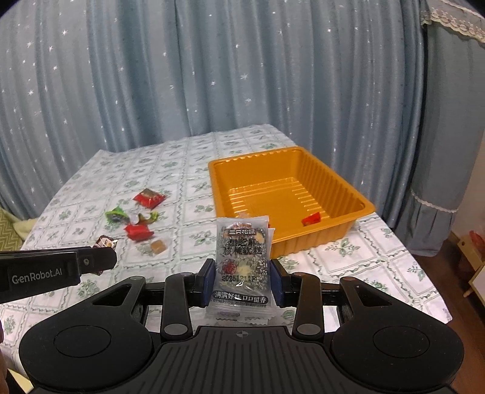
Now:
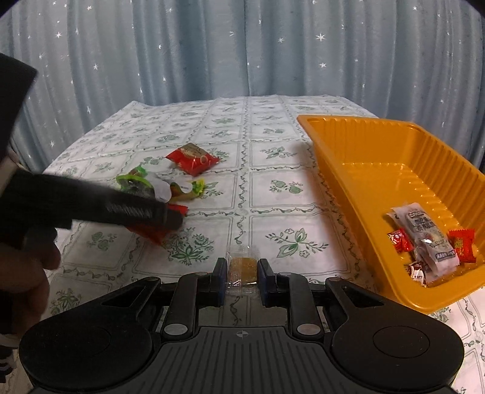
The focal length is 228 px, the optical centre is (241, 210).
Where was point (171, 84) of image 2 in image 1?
[128, 132]
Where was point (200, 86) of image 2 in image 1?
[152, 131]
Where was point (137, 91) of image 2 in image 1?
[102, 141]
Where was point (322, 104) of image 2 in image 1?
[246, 136]
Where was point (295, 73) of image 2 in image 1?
[227, 111]
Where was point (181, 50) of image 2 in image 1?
[133, 103]
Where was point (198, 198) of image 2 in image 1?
[154, 222]
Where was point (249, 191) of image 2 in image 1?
[182, 214]
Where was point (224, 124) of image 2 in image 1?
[169, 167]
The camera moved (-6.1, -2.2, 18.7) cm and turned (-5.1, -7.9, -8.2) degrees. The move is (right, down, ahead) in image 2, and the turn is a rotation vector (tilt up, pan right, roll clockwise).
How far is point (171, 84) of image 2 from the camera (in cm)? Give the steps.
Match in image 1: (128, 132)
Lens distortion: too large to triangulate
Estimated depth ≈ 70.8 cm
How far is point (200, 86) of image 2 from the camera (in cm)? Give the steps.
Match in image 1: (152, 131)
Lens distortion: too large to triangulate
Estimated depth ≈ 74.3 cm
